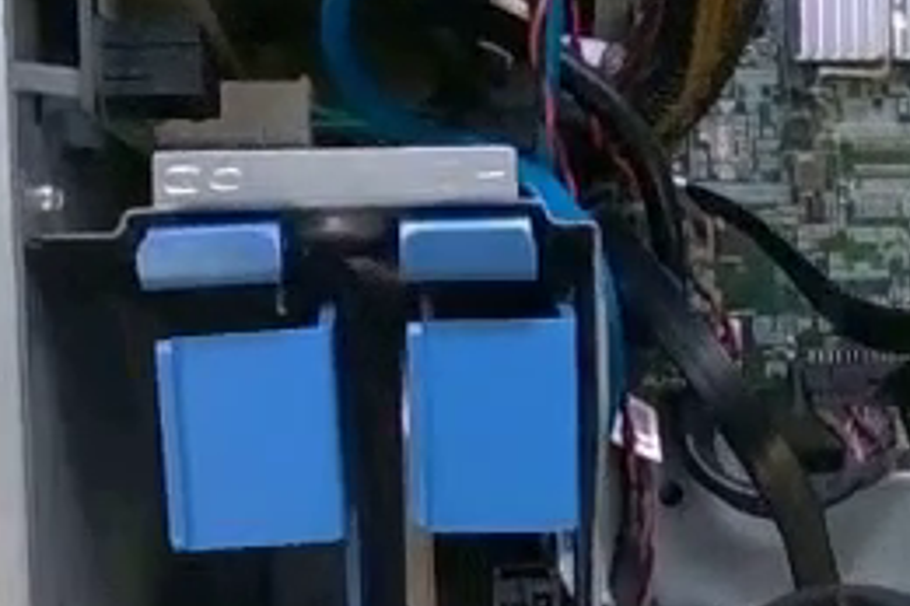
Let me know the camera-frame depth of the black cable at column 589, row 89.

About 8.8 in

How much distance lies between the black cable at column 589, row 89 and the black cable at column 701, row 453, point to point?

About 4.2 in

